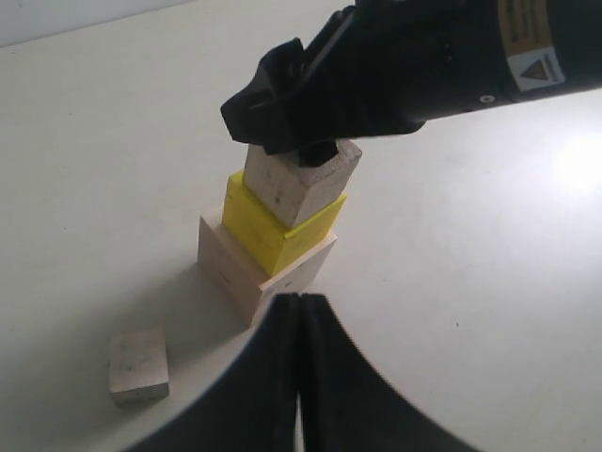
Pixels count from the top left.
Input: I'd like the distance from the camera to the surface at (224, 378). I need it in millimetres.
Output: 78 mm
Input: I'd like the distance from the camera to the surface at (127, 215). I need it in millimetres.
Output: 439 mm
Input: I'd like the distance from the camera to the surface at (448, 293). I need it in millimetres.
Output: 460 mm
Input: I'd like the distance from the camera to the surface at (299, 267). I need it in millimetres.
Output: 361 mm
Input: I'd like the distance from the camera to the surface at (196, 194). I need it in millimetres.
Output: 466 mm
